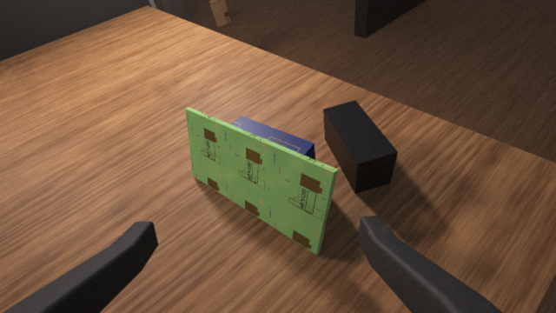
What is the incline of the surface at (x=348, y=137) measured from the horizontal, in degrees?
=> Approx. 0°
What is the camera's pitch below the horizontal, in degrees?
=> Approx. 46°
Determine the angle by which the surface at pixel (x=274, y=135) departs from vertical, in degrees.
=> Approx. 90°
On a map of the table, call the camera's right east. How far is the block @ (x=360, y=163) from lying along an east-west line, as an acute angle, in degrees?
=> Approx. 77°
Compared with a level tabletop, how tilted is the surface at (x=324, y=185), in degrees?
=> Approx. 67°
